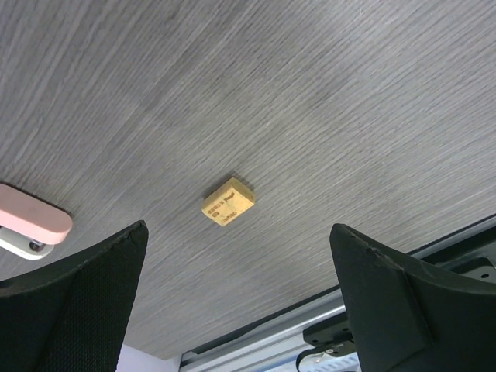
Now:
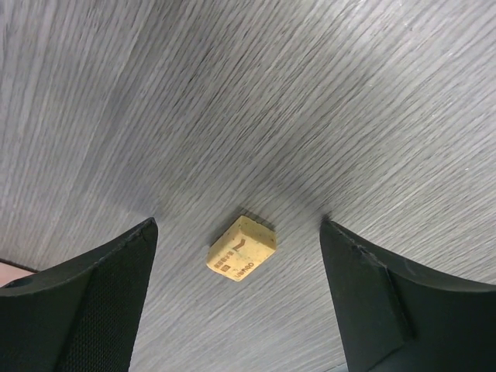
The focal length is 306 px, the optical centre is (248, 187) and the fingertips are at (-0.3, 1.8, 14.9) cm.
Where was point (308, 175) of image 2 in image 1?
[283, 153]
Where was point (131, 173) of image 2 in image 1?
[158, 136]
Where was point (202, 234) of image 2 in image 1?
[200, 188]
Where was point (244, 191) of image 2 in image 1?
[238, 159]
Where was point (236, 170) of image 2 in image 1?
[235, 143]
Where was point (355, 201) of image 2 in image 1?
[311, 175]
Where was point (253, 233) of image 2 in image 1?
[240, 190]
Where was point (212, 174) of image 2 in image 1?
[218, 144]
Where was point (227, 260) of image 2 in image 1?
[218, 207]
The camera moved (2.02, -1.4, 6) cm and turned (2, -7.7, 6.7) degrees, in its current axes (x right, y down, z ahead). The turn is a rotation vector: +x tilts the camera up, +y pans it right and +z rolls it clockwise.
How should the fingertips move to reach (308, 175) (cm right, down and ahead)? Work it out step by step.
Same point in image 1: (283, 153)
Lens distortion: small
With the camera's turn undone = (283, 153) rotated by (-2, 7.7, -6.7) degrees = (322, 157)
Shift in y = 157 - 175 = -18 px
Pixels from centre = 157 - 187 = -30 px
Depth = (focal length · move down - pixels from centre · move ahead) / shift = (306 · (-1.4) - (-30) · 6) / (-18) = (-428.4 - (-180)) / (-18) = -248.4 / (-18) = 13.8 cm
Right of the camera = (x - centre x) · depth / focal length = (308 - 248) · 13.8 / 306 = 2.7 cm
Down from the camera = (y - centre y) · depth / focal length = (175 - 187) · 13.8 / 306 = -0.5 cm
From the fingertips = (right, down, depth) - fingertips = (2.7, -0.5, 13.8) - (-0.3, 1.8, 14.9) = (3.0, -2.3, -1.1) cm
If I closed now, would that point be between the fingertips? no
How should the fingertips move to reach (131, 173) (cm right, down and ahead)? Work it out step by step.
Same point in image 1: (158, 136)
Lens distortion: small
With the camera's turn undone = (158, 136) rotated by (-2, 7.7, -6.7) degrees = (197, 156)
Shift in x = 197 - 131 = 66 px
Pixels from centre = 197 - 248 = -51 px
Depth = (focal length · move right - pixels from centre · move ahead) / shift = (306 · 2.02 - (-51) · 6) / 66 = (618.12 - (-306)) / 66 = 924.12 / 66 = 14.0 cm
Right of the camera = (x - centre x) · depth / focal length = (131 - 248) · 14.0 / 306 = -5.4 cm
Down from the camera = (y - centre y) · depth / focal length = (173 - 187) · 14.0 / 306 = -0.6 cm
From the fingertips = (right, down, depth) - fingertips = (-5.4, -0.6, 14.0) - (-0.3, 1.8, 14.9) = (-5.1, -2.4, -0.9) cm
If I closed now, would that point be between the fingertips? no
